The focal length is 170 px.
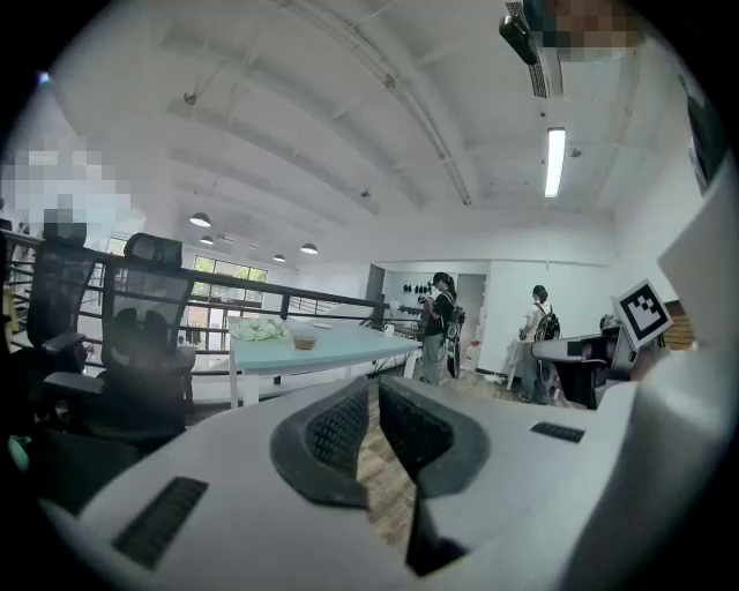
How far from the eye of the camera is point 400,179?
322.4 cm

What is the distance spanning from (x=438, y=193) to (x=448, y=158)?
1465 millimetres

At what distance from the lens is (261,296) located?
6717 mm

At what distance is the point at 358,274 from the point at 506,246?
3.899 meters

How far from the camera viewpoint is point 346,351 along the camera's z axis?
0.794m

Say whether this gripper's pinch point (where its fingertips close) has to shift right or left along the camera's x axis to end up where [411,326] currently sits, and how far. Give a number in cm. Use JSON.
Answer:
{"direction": "right", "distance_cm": 54.6}

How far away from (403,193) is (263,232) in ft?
17.905

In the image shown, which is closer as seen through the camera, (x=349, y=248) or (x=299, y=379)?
(x=299, y=379)

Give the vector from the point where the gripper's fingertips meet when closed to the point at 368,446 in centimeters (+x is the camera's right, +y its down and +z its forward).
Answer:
(-1.7, 102.6, 87.8)

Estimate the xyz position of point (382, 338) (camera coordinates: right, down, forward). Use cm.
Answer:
(9.1, 33.6, 124.3)

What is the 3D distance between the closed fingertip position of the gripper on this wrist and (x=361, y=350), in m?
0.784

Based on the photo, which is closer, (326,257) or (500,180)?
(500,180)

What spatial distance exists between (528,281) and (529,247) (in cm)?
59.2

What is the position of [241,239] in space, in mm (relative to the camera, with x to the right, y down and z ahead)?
(-4931, -2057, 5649)

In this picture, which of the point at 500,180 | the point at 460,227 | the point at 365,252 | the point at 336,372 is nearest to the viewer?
the point at 336,372

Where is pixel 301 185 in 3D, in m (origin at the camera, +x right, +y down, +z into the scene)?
(-1.723, -2.724, 3.817)

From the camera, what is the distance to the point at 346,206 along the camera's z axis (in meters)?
4.616

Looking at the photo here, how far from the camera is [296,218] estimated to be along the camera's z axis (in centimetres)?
526.2

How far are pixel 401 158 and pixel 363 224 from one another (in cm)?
268.9

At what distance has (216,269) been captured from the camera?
520.0 centimetres

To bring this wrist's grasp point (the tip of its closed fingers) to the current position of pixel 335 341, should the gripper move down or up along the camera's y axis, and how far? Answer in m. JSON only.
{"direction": "down", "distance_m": 0.220}

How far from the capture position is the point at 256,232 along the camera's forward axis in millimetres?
5826

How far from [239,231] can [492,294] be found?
26.089ft

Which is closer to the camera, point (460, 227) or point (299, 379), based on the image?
point (299, 379)

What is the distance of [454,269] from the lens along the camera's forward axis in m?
4.850

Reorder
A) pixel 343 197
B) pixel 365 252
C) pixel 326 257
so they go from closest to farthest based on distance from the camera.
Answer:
pixel 343 197 < pixel 365 252 < pixel 326 257

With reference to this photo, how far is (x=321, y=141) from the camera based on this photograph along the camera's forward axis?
2.548 metres
